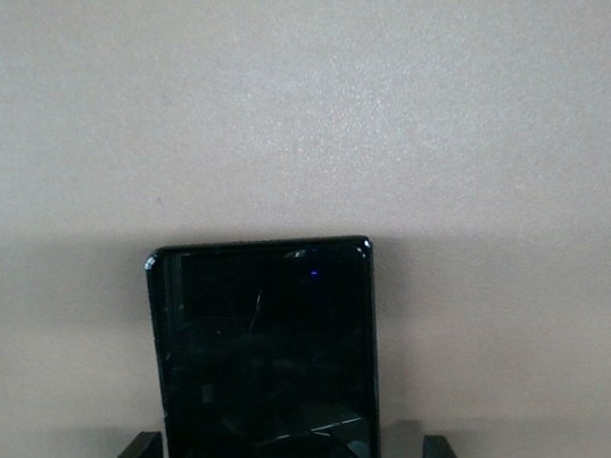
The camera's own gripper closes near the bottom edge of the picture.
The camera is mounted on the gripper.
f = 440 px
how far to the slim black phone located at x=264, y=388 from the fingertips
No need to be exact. approx. 4 cm
